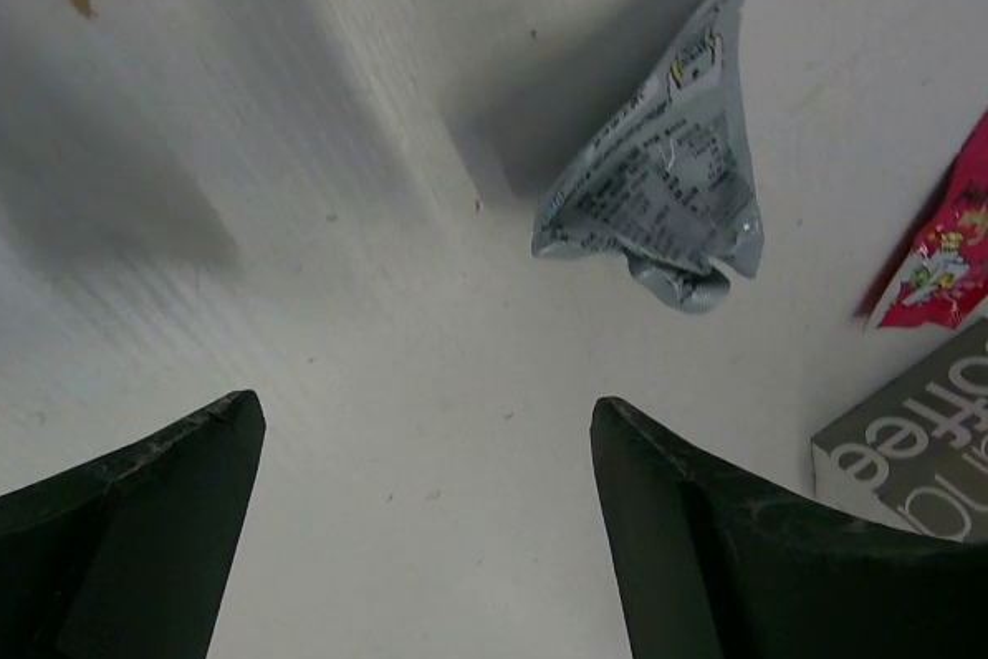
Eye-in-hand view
How far does the hand have to reach forward to get level with the pink-red packet? [millimeters] No need to be exact. Spell it out.
Answer: One hundred thirty-three millimetres
Determine whether the pink-red packet is positioned to the right of the gripper in the frame. Write 1 for yes and 0 for no.
Answer: 1
